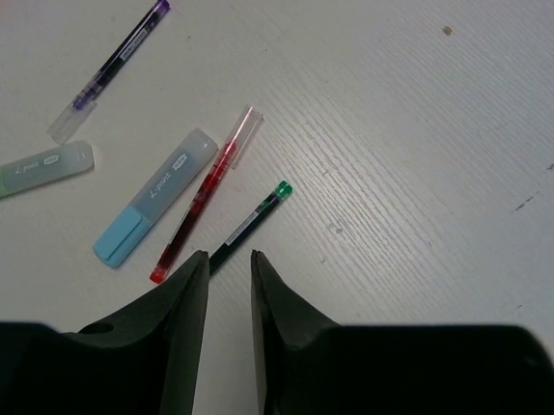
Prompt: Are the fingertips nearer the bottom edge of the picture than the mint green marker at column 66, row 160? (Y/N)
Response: Y.

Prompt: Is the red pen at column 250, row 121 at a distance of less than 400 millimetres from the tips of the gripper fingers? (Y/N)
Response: Y.

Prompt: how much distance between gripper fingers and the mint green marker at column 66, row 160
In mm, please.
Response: 200 millimetres.

